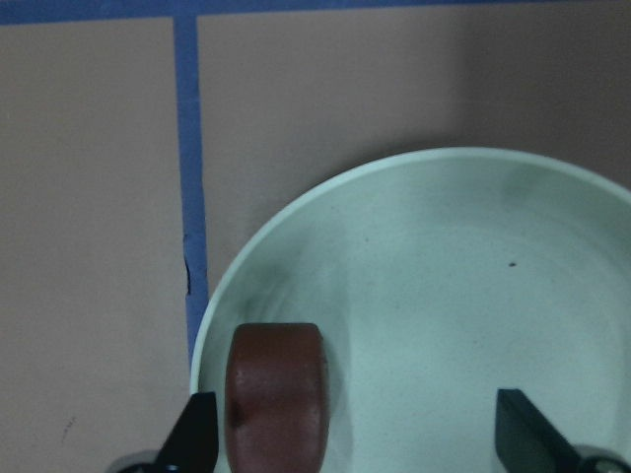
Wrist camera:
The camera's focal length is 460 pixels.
Quick sanity check: pixel [196, 295] more than 300 millimetres out from the camera? Answer in JSON. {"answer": false}
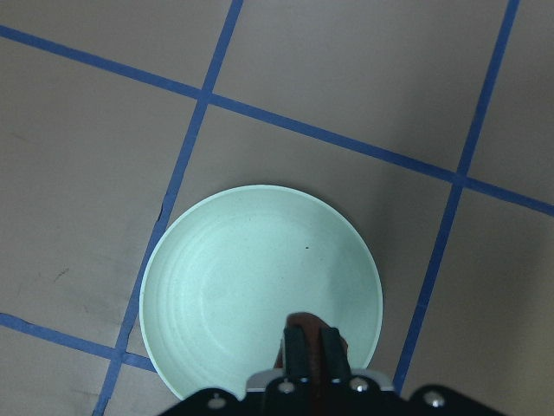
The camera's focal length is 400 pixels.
Quick sanity check: pixel [531, 143] more than 300 millimetres out from the camera? Answer in JSON. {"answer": true}
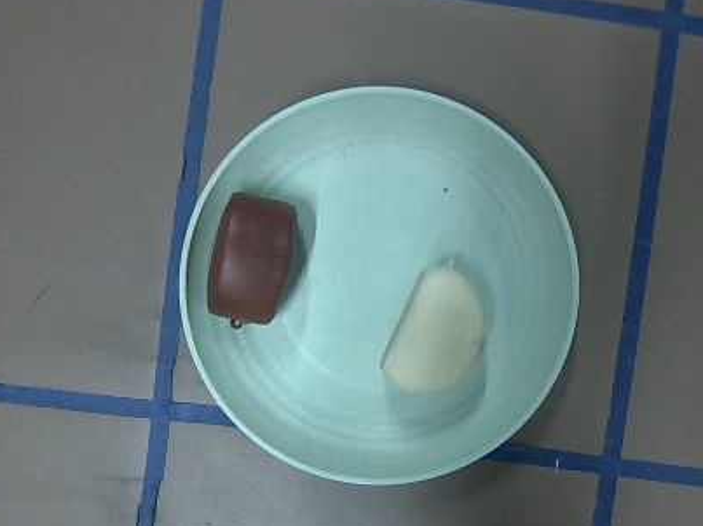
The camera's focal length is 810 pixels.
Quick sanity check: pixel [607, 492] more than 170 millimetres out from the camera? Answer in JSON. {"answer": true}
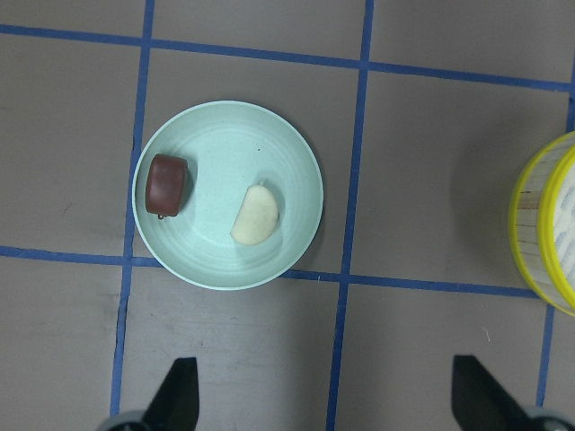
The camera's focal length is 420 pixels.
Quick sanity check: pixel [252, 72] more than 700 millimetres out from the camera? Answer in JSON. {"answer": false}
